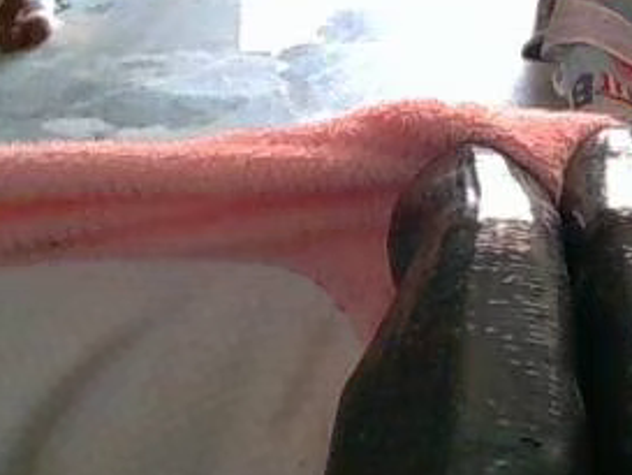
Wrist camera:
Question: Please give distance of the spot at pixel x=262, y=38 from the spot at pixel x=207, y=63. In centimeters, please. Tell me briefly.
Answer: The distance from the spot at pixel x=262, y=38 to the spot at pixel x=207, y=63 is 10.4 cm.

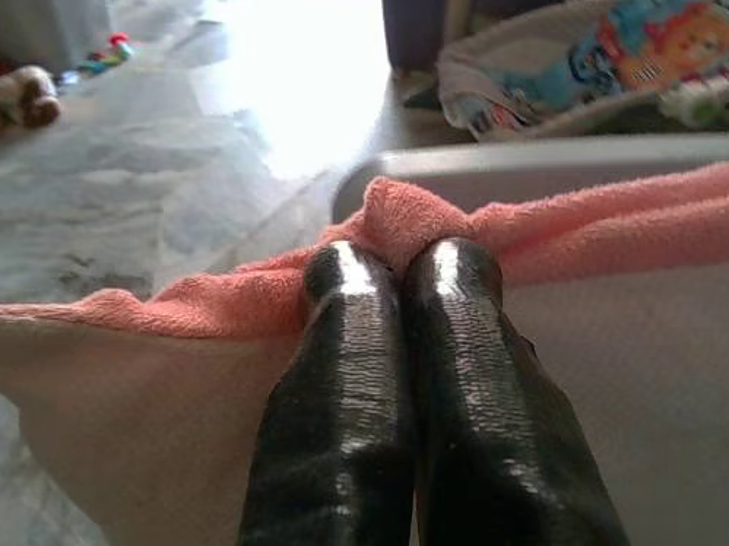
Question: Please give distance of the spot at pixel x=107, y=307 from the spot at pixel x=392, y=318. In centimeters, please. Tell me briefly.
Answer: The distance from the spot at pixel x=107, y=307 to the spot at pixel x=392, y=318 is 6.4 cm.

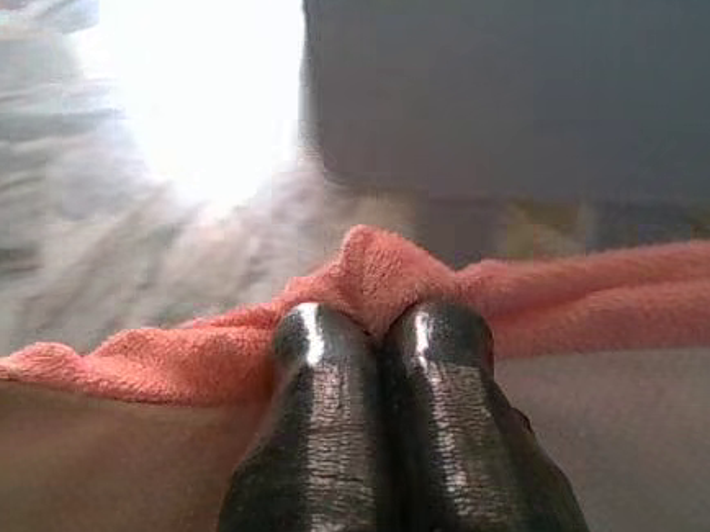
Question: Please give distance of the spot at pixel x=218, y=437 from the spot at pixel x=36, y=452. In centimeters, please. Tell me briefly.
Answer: The distance from the spot at pixel x=218, y=437 to the spot at pixel x=36, y=452 is 3.0 cm.

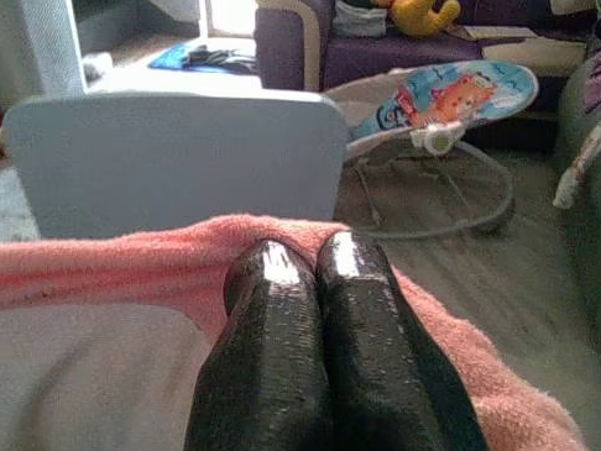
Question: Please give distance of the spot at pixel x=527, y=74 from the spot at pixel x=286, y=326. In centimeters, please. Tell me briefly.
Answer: The distance from the spot at pixel x=527, y=74 to the spot at pixel x=286, y=326 is 141.4 cm.

